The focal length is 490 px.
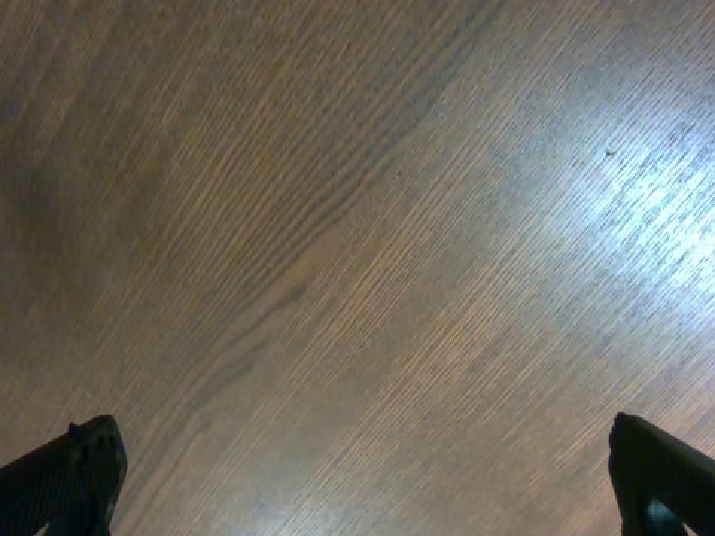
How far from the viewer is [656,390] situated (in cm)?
27.2

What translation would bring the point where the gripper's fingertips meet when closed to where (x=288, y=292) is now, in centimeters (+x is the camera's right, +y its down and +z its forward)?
(-3.4, -2.2, 14.8)

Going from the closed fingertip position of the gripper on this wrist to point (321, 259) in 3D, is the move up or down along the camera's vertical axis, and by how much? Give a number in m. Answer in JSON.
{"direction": "up", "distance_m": 0.039}

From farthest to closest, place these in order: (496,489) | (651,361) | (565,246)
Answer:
(496,489) > (651,361) > (565,246)

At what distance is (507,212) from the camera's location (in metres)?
0.235

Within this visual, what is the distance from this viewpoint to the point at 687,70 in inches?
8.58

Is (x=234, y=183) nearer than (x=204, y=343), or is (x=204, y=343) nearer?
(x=234, y=183)

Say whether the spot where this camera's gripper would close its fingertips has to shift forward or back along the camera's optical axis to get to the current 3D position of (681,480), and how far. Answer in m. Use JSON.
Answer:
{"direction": "back", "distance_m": 0.025}

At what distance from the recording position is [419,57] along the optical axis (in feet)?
0.694

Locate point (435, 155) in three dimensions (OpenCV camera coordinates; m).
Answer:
(0.036, -0.052, 0.225)

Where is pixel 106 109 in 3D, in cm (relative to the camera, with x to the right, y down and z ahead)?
(-11.1, -7.0, 21.2)

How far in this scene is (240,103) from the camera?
0.214 metres

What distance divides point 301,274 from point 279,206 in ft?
0.117

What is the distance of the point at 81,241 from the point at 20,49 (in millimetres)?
86

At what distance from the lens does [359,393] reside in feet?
0.863

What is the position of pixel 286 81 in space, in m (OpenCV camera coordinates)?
(-0.031, -0.082, 0.212)

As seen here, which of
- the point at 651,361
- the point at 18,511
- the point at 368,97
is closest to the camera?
the point at 18,511

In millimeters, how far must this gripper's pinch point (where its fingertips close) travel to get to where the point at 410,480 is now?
211

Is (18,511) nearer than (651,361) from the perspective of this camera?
Yes

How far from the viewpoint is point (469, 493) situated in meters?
0.289

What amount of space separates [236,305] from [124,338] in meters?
0.061

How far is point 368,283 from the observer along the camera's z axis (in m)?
0.244

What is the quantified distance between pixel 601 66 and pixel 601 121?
0.079 ft

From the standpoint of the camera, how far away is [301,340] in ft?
0.825

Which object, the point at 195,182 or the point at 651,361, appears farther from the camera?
the point at 651,361

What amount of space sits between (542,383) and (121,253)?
23.1 centimetres

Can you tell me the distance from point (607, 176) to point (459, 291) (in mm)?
89
